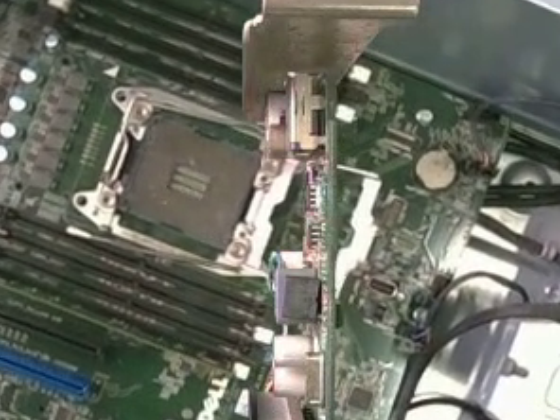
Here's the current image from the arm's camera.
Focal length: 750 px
[request] If the photo were rotated 360 degrees, which side would the chip @ x=188, y=186 end up on, right or left?
[reply] left
[request] Does the part of the motherboard @ x=36, y=154 lie within pixel columns width / 2 to width?
[reply] no
[request] Moving the motherboard @ x=36, y=154 which way, right or left, would make it more off-centre in the picture?
[reply] left
